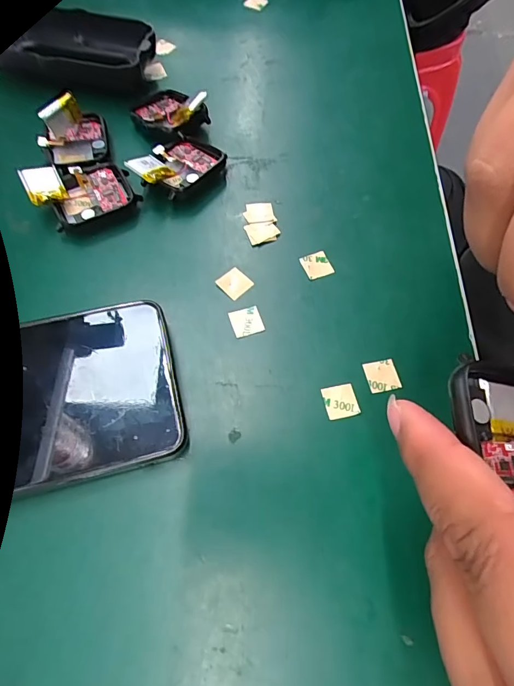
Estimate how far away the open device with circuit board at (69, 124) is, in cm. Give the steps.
Endpoints: (68, 91), (68, 166)
Physical size ≈ 4.4 cm
Size in pixels = 166 - 91 = 75 px
Focal length ≈ 420 px
Distance = focal length · physical size / size in pixels = 420 · 4.4 / 75 = 24.6 cm
